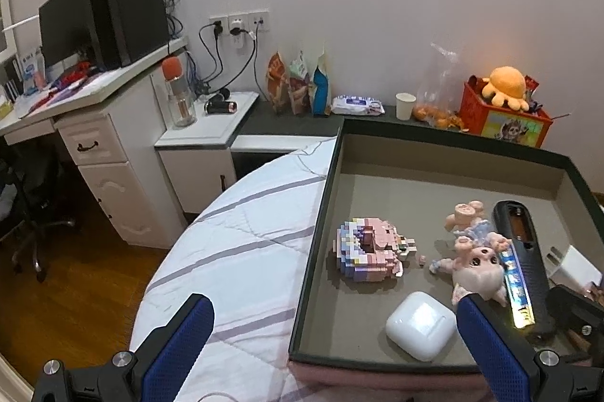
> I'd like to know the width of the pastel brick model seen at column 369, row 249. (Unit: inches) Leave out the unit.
2.6
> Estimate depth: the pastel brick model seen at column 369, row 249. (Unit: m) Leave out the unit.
0.226
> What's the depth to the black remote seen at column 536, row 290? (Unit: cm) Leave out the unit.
19.5
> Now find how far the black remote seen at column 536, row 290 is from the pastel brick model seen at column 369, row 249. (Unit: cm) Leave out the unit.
14.8
